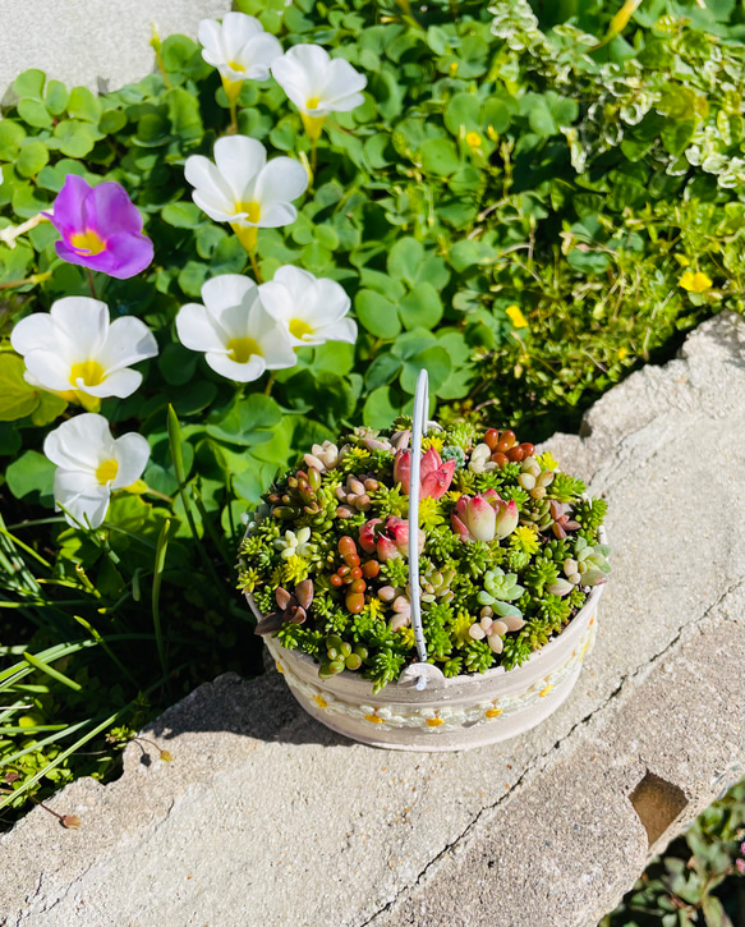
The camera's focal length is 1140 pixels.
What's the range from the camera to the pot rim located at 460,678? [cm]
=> 31.7 centimeters or so.
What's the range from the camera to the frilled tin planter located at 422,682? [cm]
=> 31.3 centimeters or so.
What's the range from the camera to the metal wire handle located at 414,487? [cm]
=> 28.9 centimeters or so.
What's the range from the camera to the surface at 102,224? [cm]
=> 38.6 centimeters or so.
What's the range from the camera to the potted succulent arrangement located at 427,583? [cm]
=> 32.0 centimeters or so.
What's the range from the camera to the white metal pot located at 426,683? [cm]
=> 31.4 centimeters or so.
